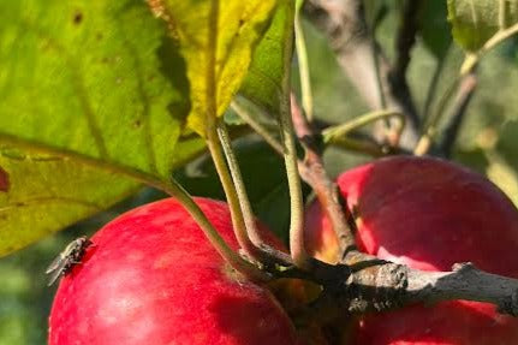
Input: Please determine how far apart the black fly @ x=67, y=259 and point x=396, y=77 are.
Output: roughly 140 millimetres
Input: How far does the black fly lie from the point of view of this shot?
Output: roughly 359 millimetres
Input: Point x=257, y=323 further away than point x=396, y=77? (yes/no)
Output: no
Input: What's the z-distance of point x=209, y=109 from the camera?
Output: roughly 309 millimetres
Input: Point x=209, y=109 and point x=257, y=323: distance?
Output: roughly 55 millimetres
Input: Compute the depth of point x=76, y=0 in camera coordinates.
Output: roughly 283 millimetres
